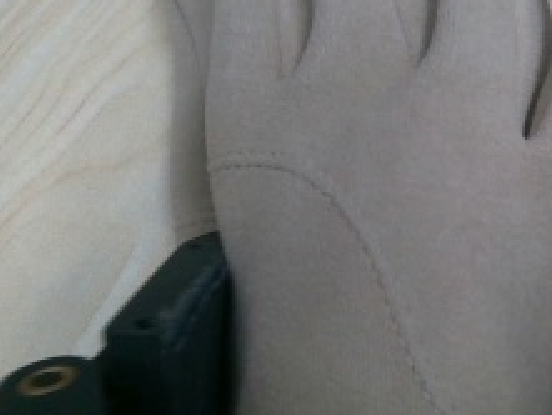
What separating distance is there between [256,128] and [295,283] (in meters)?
0.03

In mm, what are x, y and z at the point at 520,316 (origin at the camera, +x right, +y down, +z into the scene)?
(39, 17, 81)

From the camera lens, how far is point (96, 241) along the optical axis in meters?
0.13

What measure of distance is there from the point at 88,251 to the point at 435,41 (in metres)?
0.09

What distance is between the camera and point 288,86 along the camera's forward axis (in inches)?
4.43

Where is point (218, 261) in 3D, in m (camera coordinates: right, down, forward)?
(-0.009, 0.009, 0.089)

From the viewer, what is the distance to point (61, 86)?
5.70 inches

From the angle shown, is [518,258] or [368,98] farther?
[368,98]

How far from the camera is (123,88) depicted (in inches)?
5.61

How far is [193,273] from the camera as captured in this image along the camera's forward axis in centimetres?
8.3

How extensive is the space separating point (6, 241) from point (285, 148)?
6.8 cm

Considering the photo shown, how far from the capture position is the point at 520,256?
0.281 feet

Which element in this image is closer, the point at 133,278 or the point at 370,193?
the point at 370,193

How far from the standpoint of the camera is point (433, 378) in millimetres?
76

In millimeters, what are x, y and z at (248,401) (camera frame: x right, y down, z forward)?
(-4, 29, 81)

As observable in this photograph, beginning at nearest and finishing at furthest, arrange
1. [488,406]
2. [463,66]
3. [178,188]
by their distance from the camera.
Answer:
[488,406]
[463,66]
[178,188]

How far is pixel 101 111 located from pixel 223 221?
0.198ft

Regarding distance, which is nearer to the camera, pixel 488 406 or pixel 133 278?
pixel 488 406

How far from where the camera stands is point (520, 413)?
74 mm

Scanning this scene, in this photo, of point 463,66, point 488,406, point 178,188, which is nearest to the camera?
point 488,406

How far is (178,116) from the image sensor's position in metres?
0.14

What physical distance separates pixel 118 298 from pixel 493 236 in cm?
7.8

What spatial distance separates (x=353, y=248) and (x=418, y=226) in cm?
1.2
